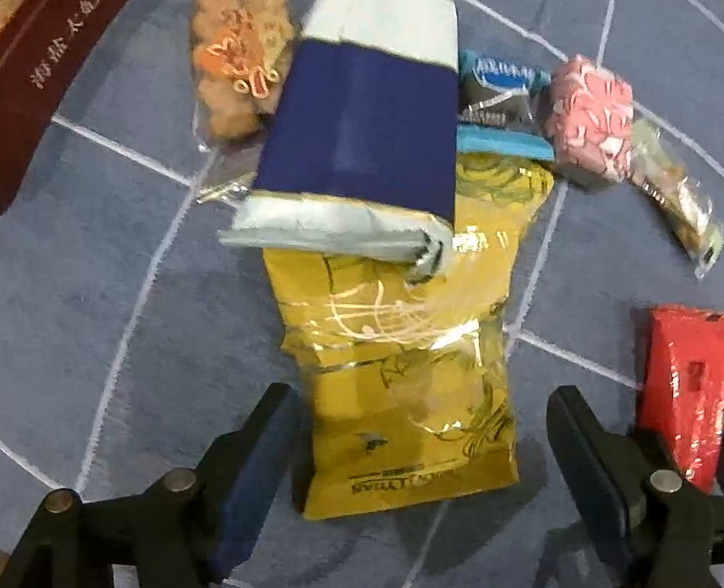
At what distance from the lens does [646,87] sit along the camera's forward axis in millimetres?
173

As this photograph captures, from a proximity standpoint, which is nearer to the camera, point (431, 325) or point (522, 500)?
point (431, 325)

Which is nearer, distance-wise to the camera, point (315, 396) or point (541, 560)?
point (315, 396)

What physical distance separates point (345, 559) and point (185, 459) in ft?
0.216

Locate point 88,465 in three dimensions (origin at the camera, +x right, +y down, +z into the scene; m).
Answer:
(-0.103, 0.064, 0.135)

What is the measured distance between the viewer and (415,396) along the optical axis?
0.413 ft

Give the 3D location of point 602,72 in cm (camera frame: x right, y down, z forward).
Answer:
(9.5, -8.9, 14.5)

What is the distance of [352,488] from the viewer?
13.0cm

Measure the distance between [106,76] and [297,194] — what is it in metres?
0.121

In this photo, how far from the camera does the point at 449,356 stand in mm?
127

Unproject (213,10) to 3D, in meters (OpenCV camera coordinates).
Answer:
(-0.060, -0.104, 0.137)

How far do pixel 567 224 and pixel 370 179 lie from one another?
0.095 metres

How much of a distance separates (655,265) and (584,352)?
0.180 ft

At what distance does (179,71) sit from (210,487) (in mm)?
151

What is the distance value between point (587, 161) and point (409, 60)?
0.074 metres

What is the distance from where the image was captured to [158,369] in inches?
5.60

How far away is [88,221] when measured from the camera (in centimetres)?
14.4

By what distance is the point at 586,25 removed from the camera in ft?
0.566

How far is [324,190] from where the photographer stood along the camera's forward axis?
0.347ft

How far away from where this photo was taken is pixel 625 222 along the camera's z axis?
0.542 feet

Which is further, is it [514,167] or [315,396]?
[514,167]
